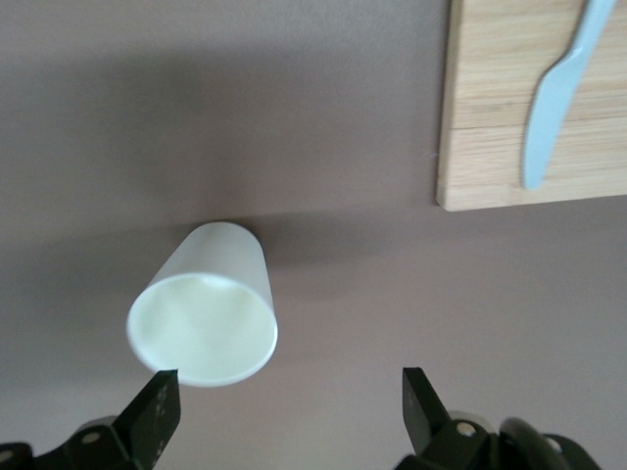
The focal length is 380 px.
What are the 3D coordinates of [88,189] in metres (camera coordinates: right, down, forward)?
(-0.144, -0.030, 0.239)

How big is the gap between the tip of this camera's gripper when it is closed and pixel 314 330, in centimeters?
14.5

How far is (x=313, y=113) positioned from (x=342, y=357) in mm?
204

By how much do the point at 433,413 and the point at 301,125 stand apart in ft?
0.577

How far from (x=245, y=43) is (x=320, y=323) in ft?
0.677

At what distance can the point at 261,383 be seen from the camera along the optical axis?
0.330 metres

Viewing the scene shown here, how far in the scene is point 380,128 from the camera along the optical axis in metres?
0.238

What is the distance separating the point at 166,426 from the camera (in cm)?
13.6

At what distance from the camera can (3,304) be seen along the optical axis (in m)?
0.270

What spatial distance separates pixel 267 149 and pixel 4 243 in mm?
187

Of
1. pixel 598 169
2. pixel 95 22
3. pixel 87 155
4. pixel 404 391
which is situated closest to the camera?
pixel 404 391

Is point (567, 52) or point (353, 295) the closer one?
point (567, 52)

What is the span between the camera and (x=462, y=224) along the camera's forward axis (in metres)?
0.276

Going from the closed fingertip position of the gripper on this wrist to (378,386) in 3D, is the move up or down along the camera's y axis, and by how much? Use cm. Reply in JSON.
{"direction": "down", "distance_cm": 7.7}

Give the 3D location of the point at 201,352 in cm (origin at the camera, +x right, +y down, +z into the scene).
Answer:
(-7.1, 7.1, 23.3)

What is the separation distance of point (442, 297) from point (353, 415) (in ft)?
0.492

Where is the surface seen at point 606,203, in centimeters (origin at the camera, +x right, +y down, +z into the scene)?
(21.6, -2.5, 27.8)

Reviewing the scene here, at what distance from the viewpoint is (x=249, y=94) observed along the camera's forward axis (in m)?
0.222

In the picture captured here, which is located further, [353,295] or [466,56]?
[353,295]

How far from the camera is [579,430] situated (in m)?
0.405

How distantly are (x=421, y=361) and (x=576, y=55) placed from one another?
0.253 m

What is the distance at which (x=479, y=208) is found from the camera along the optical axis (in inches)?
10.24

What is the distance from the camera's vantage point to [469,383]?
0.354 m

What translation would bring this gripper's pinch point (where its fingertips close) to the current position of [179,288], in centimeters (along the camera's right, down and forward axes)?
(-7.8, -2.6, 8.3)

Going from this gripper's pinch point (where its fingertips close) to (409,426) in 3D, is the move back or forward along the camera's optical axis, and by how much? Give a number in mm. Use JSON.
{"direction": "back", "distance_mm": 28}

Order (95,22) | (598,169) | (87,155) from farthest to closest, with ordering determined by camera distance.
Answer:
(598,169)
(87,155)
(95,22)

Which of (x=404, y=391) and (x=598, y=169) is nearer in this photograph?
(x=404, y=391)
